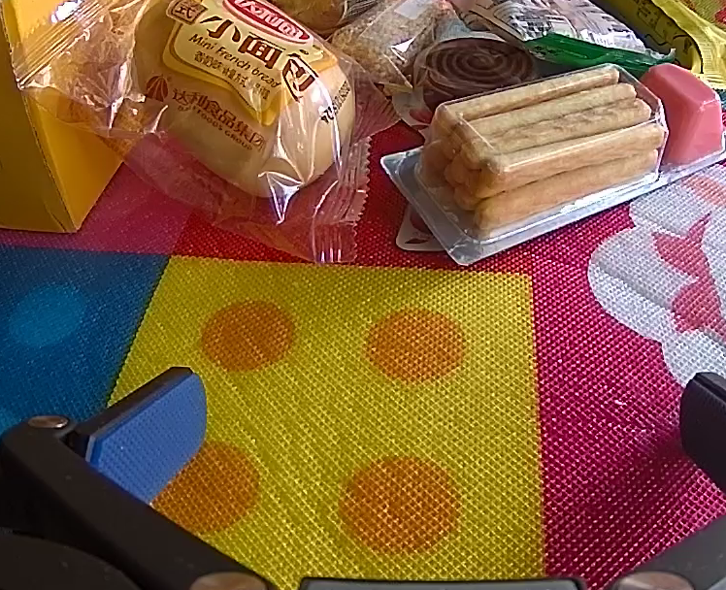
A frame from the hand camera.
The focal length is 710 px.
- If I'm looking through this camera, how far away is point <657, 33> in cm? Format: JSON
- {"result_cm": 26.3}
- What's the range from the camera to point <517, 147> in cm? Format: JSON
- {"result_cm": 18.1}
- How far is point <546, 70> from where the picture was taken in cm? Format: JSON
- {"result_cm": 22.9}
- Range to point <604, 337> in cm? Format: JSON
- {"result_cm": 17.1}
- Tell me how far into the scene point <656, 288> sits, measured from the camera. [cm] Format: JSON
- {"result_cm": 18.2}
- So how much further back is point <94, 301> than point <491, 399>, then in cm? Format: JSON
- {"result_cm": 2.9}
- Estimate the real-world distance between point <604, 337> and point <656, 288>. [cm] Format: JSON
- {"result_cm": 2.4}
